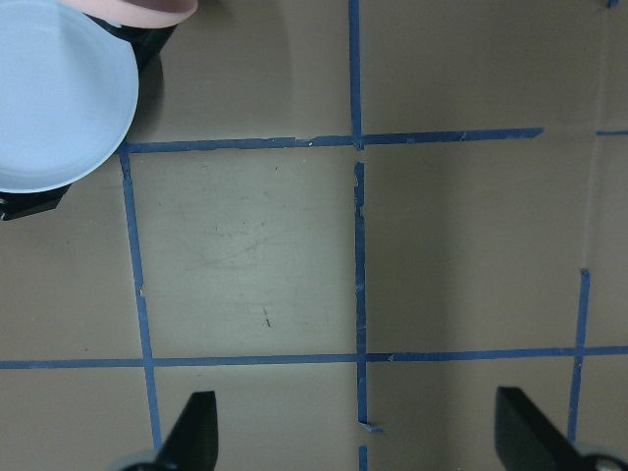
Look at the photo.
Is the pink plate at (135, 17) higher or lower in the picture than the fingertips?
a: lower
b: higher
b: higher
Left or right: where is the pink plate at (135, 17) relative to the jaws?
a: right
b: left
b: left
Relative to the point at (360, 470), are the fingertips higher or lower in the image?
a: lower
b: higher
b: higher
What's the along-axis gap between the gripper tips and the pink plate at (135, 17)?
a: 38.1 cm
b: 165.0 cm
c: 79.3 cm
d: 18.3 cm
d: 18.3 cm
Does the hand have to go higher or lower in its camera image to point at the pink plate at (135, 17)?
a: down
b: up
b: up
